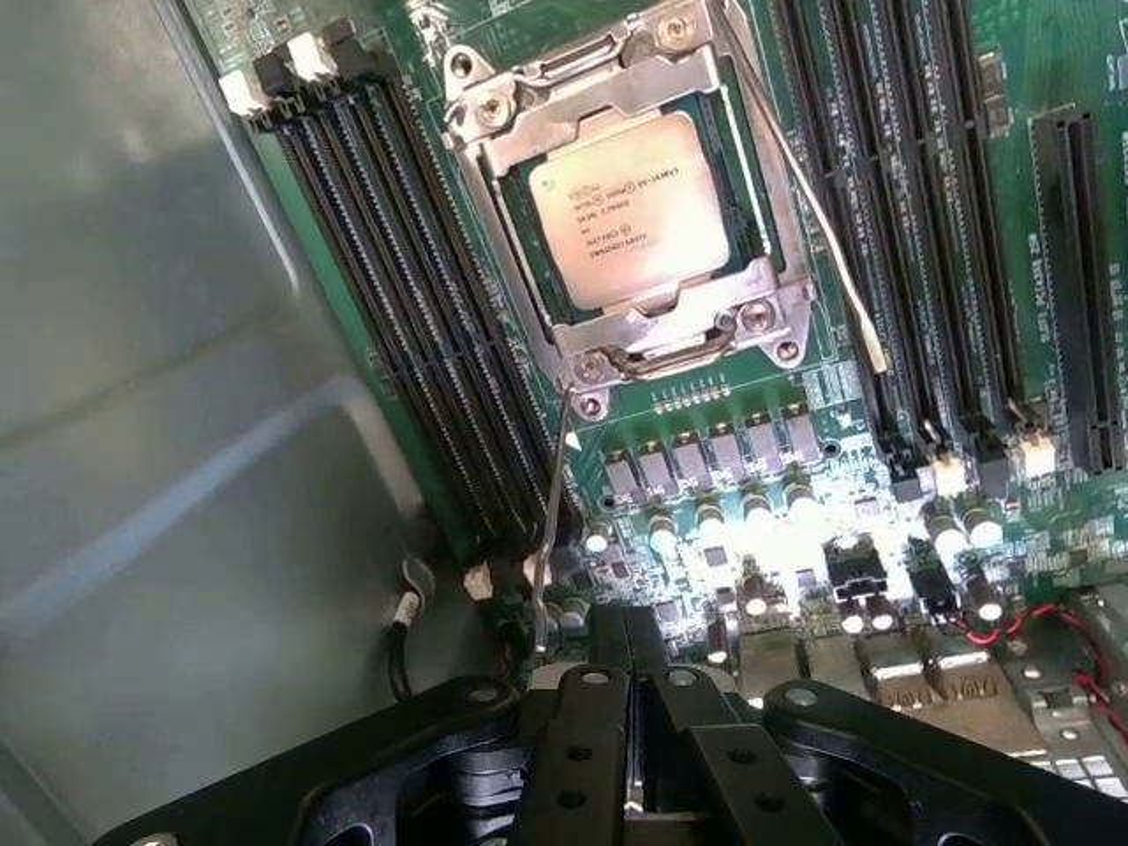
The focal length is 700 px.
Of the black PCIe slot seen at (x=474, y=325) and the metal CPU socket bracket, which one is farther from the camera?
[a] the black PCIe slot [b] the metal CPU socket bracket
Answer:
[a]
